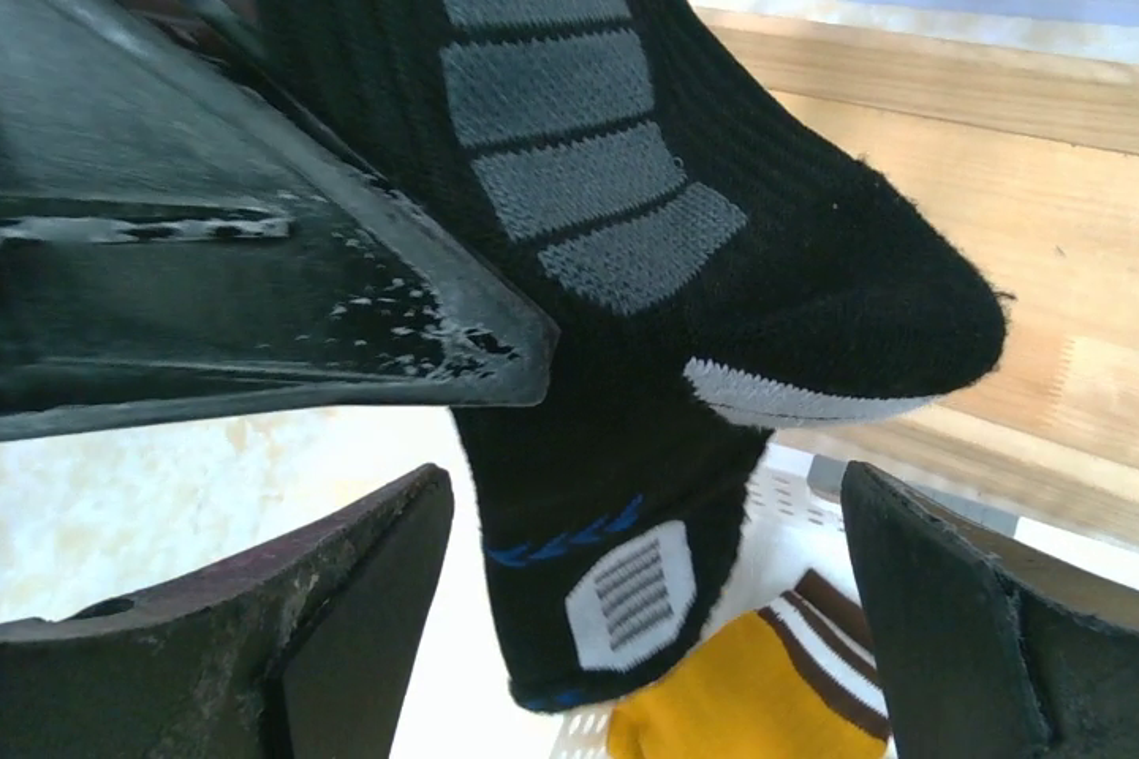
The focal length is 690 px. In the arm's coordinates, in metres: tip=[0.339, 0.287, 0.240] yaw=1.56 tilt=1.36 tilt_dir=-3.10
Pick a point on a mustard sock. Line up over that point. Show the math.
Mustard sock: pixel (769, 696)
Spot straight below the gripper: (646, 478)
Error right in the picture ≈ 0.010 m
Error up in the picture ≈ -0.034 m
Picture right, in the arm's axes = (cos(yaw), sin(yaw)) = (cos(1.56), sin(1.56)) = (0.011, 1.000)
Picture up, in the arm's axes = (-sin(yaw), cos(yaw)) = (-1.000, 0.011)
Move = error right × picture right + error up × picture up = 0.010 × (0.011, 1.000) + (-0.034) × (-1.000, 0.011) = (0.034, 0.010) m
Target = tip + move = (0.339, 0.287) + (0.034, 0.010) = (0.373, 0.297) m
Length of the move = √(0.034² + 0.010²) = 0.035 m
Lined up to begin with (within 0.02 m)? 0.035 ≥ 0.02, so no
